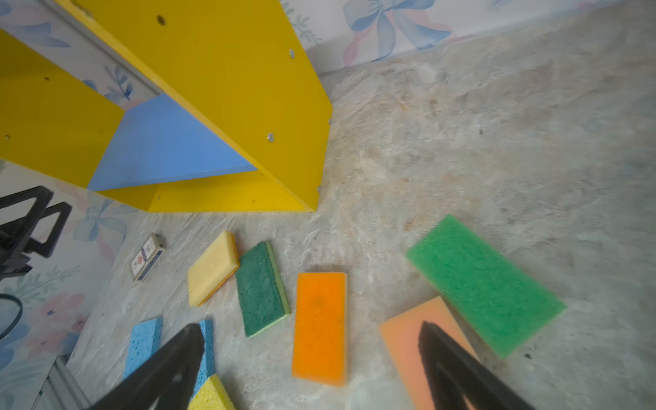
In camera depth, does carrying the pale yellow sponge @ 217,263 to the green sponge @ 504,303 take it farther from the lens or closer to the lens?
closer
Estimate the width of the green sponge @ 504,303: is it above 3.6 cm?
yep
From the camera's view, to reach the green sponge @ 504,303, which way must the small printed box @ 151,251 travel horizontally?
right
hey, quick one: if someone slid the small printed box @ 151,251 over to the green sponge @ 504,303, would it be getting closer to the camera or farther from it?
closer
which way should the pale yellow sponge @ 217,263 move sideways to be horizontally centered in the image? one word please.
right
